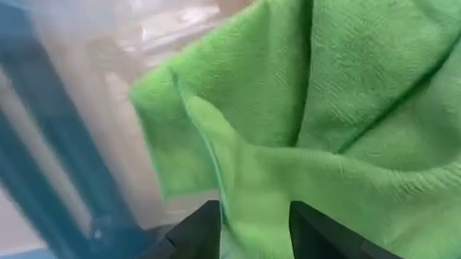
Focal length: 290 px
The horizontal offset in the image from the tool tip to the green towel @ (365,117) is 5.6 cm to the right.
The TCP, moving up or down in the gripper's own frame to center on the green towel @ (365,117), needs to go 2.8 cm up.
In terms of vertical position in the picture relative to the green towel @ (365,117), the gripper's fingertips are further down.
